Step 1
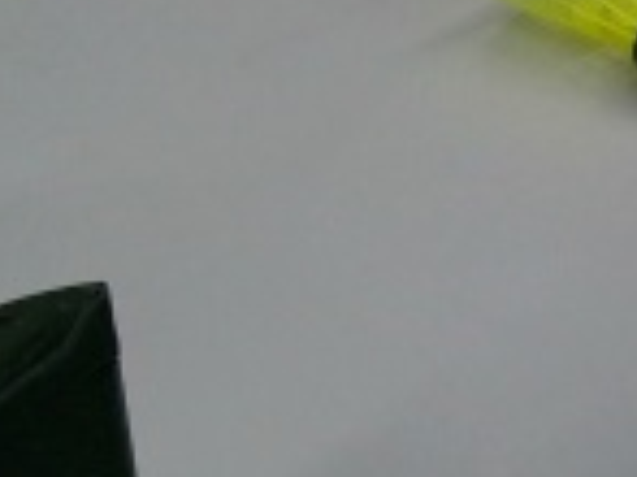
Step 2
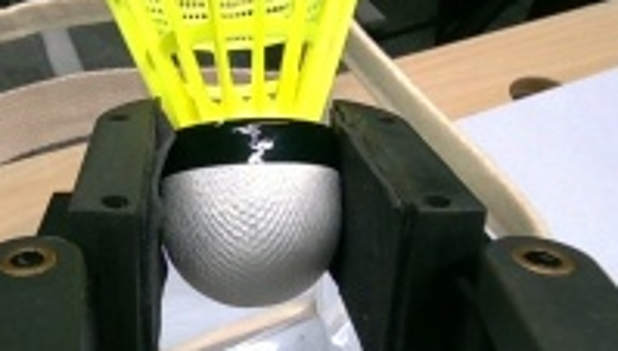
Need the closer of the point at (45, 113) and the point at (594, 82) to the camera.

The nearer one is the point at (45, 113).

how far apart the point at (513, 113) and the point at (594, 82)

Best guess: 7.8 centimetres.

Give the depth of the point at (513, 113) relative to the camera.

That's 48.8 centimetres.

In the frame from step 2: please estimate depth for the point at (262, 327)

I'd estimate 34.1 centimetres.

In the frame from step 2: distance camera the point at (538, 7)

The camera is 163.4 centimetres from the point at (538, 7).

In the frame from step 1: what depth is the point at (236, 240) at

Roughly 22.7 centimetres.

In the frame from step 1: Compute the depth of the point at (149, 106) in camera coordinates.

That's 28.1 centimetres.

